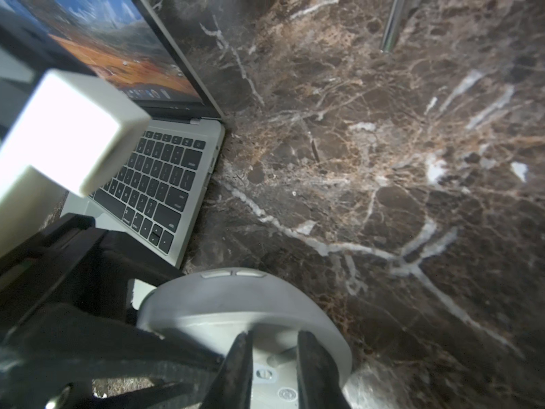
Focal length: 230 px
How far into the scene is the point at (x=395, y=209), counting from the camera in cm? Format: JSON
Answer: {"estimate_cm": 12.4}
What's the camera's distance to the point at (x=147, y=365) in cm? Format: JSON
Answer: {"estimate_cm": 8.3}
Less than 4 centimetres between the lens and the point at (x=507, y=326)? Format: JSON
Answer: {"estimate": false}
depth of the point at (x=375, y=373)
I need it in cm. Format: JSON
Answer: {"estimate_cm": 11.1}
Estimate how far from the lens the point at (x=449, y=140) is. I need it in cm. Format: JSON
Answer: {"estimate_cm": 11.9}
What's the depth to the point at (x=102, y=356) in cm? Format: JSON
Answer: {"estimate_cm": 7.7}
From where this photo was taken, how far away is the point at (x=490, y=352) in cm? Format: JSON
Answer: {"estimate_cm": 9.3}
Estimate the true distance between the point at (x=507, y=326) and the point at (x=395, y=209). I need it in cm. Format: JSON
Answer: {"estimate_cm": 6.1}
